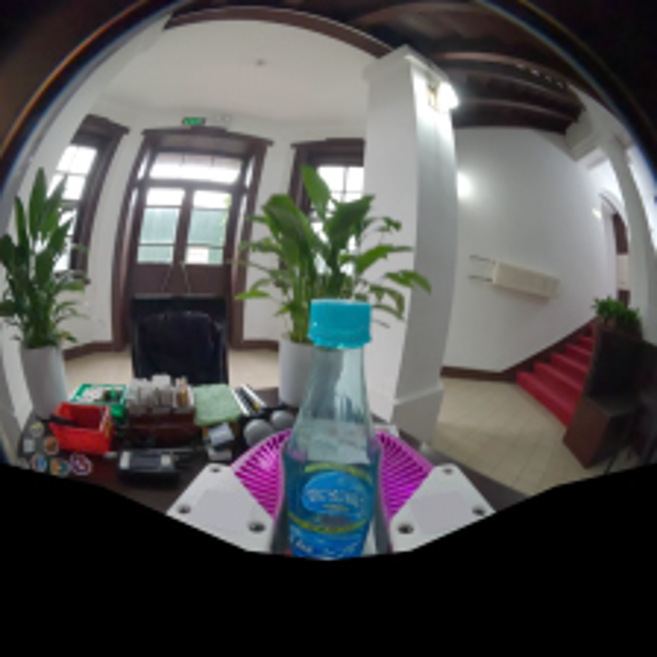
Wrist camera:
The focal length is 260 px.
the spot at (511, 341) depth (from camera) ... 2.7 meters
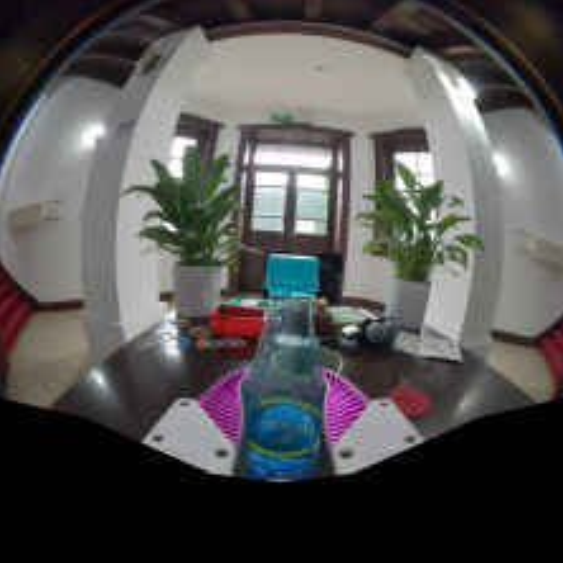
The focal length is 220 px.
the spot at (102, 290) depth (from camera) ... 1.0 meters
